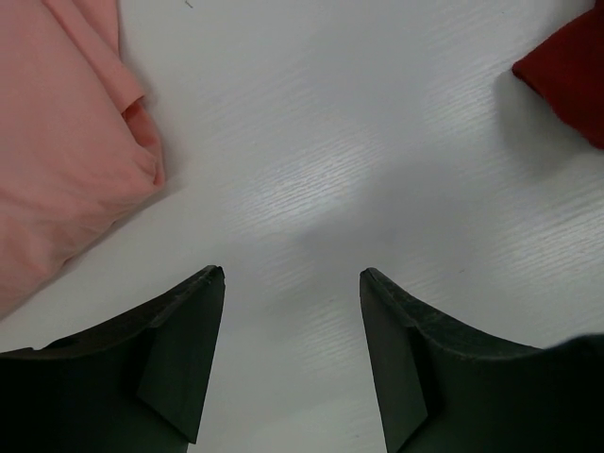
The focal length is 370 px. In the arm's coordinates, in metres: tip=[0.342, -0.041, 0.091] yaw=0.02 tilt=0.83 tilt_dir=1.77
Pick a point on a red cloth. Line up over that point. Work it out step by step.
Red cloth: pixel (562, 70)
Where the gripper would land: (320, 249)
Offset right in the image: about 0.124 m
Offset up in the image: about 0.093 m
Image right, in the arm's axes = (cos(yaw), sin(yaw)) = (cos(0.02), sin(0.02)) = (1.000, 0.020)
Image up, in the arm's axes = (-sin(yaw), cos(yaw)) = (-0.020, 1.000)
Move = offset right * image right + offset up * image up = 0.124 * (1.000, 0.020) + 0.093 * (-0.020, 1.000) = (0.122, 0.095) m
New position = tip + move = (0.342, -0.041) + (0.122, 0.095) = (0.464, 0.054) m
Distance to move = sqrt(0.122^2 + 0.095^2) = 0.155 m
Lined up before moving (within 0.02 m)? 0.155 >= 0.02, so no
